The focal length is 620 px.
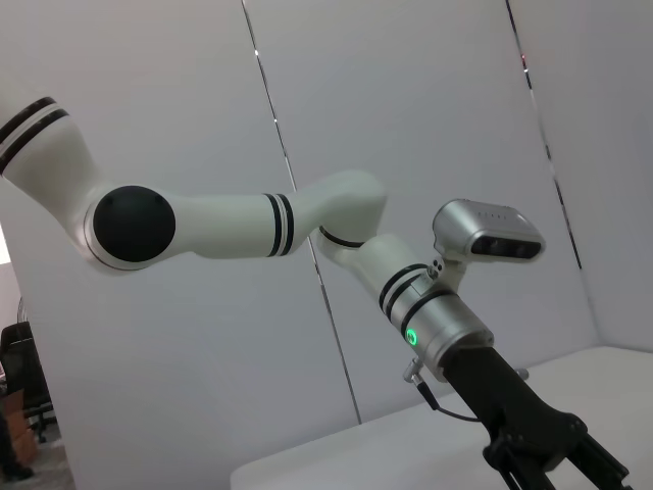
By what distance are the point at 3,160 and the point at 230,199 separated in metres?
0.17

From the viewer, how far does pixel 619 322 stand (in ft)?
3.05

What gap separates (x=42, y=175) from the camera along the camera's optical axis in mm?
458

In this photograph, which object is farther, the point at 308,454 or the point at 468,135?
the point at 468,135

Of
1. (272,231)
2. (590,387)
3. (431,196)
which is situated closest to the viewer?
(272,231)

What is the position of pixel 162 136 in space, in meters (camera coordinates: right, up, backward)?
(-0.242, 0.157, -0.883)

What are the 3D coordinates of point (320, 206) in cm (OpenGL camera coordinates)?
(-1.1, 3.7, -56.5)

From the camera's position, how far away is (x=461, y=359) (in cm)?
49.9

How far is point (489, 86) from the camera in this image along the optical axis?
0.97 metres

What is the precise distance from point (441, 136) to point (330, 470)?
20.20 inches

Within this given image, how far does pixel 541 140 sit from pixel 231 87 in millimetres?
488

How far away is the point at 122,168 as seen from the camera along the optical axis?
2.863 feet

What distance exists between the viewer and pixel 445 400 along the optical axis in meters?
0.92

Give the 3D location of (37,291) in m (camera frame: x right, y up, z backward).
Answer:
(-0.403, -0.061, -0.849)

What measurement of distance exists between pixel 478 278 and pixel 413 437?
284mm

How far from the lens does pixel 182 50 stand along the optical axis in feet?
2.92

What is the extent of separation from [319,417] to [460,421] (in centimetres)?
21.4

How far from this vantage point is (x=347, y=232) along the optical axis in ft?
1.95

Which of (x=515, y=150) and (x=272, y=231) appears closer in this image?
(x=272, y=231)

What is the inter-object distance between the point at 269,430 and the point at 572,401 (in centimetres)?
41.7

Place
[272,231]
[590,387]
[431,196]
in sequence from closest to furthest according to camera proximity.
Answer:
[272,231], [590,387], [431,196]

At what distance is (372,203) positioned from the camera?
0.59 m
